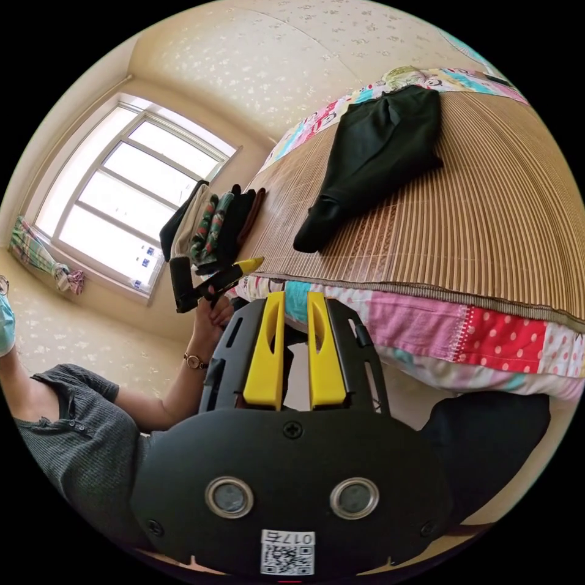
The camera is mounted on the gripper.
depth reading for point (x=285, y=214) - 0.512 m
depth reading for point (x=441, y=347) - 0.147 m
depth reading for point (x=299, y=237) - 0.315 m
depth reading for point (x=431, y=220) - 0.186 m
